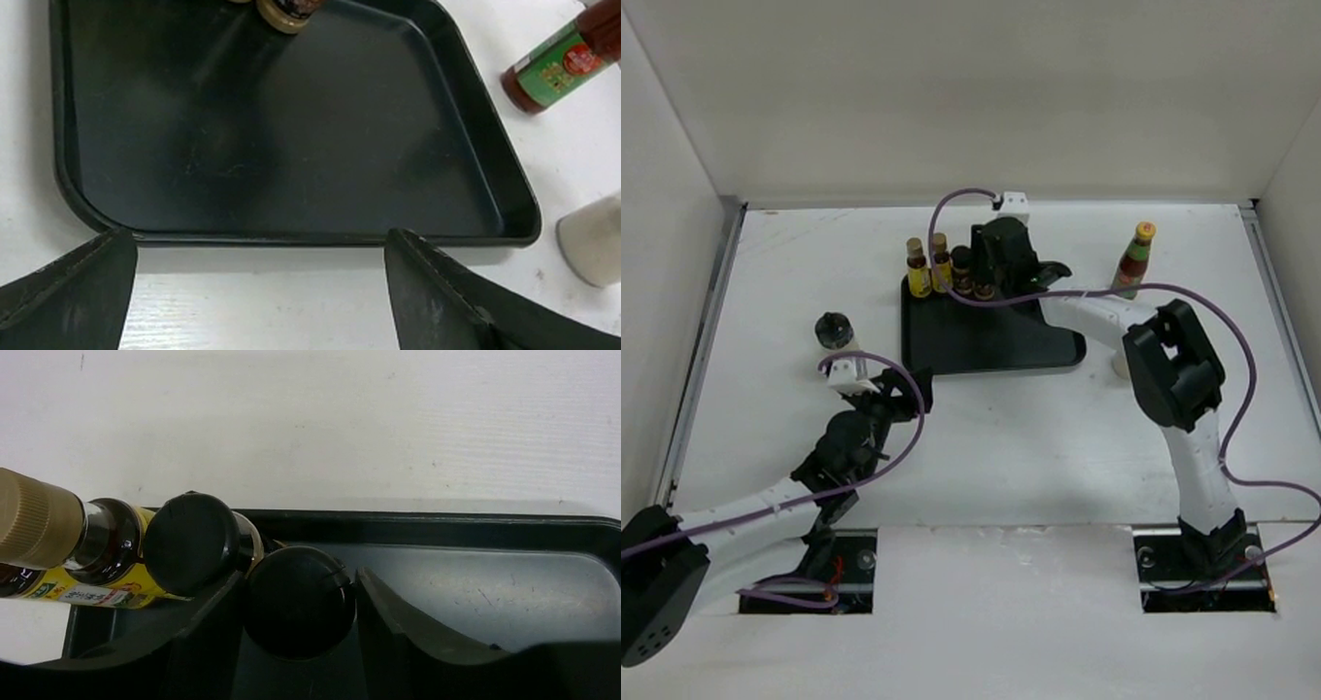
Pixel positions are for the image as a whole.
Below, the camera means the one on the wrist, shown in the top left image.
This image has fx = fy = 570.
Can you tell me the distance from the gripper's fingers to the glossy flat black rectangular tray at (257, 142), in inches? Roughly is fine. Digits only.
7

